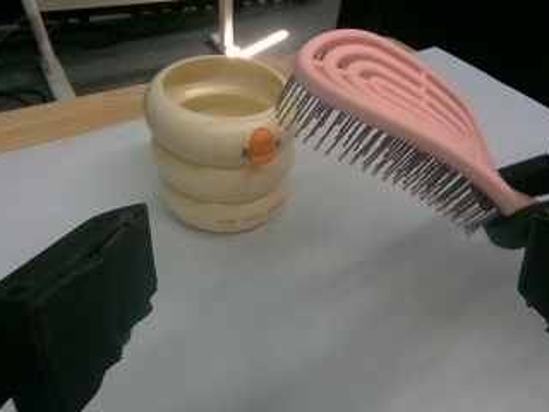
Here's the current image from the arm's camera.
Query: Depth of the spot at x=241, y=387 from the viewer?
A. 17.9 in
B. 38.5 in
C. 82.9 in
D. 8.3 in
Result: D
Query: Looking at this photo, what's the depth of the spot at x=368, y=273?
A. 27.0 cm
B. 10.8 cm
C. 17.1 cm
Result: A
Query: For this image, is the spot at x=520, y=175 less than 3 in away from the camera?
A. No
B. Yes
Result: A
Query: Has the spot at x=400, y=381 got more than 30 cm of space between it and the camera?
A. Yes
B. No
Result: B
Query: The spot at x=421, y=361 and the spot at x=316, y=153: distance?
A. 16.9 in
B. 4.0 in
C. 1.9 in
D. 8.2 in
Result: D
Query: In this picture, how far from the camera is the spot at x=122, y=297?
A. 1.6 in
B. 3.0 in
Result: B
